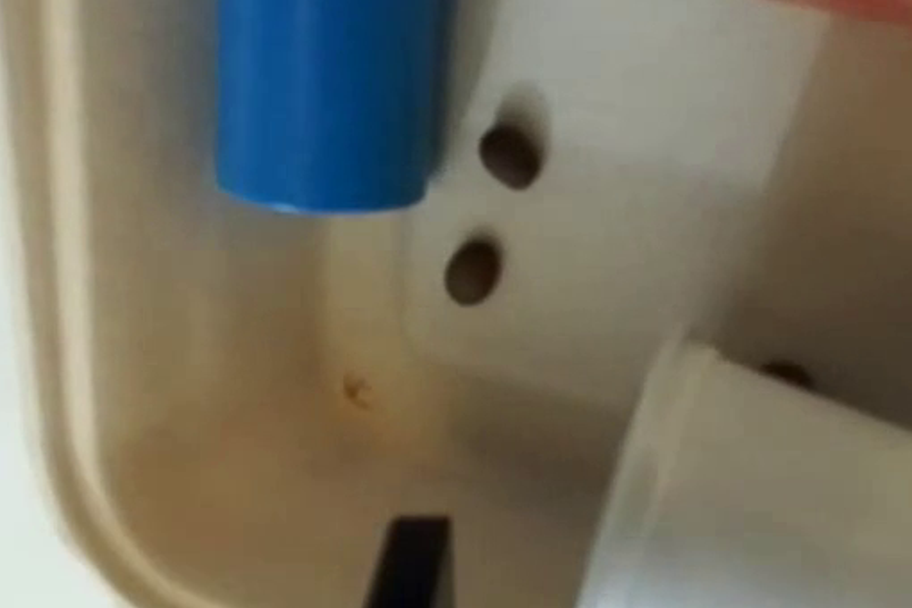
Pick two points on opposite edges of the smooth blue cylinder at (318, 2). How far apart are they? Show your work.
Actual span ≈ 3.0 cm
Endpoints: (219, 2), (448, 3)
Apparent span = √((448 − 219)² + (3 − 2)²) = 229 px
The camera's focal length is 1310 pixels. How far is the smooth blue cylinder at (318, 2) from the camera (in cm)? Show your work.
Distance from the camera = focal length × actual span ÷ apparent span = 1310 × 3.0 ÷ 229 = 17.2 cm
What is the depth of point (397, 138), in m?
0.177
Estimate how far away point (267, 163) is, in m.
0.177
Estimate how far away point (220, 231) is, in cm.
19.6
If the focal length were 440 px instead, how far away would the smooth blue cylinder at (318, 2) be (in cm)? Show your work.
Distance from the camera = focal length × actual span ÷ apparent span = 440 × 3.0 ÷ 229 = 5.8 cm
